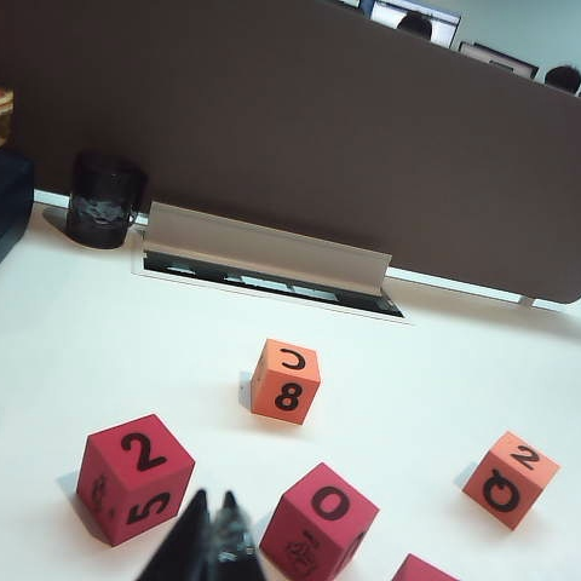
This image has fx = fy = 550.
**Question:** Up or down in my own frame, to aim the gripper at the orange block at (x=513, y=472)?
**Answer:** down

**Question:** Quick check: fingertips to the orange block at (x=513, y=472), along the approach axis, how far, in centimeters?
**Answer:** 26.9

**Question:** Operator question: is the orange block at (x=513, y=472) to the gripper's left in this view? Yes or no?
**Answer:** No

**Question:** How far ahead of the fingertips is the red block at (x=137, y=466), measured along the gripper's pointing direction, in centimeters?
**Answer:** 18.0

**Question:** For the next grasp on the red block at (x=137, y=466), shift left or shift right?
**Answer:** left

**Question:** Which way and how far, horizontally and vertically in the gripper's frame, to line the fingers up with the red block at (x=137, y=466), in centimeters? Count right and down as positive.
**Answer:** [-7.3, 18.0]

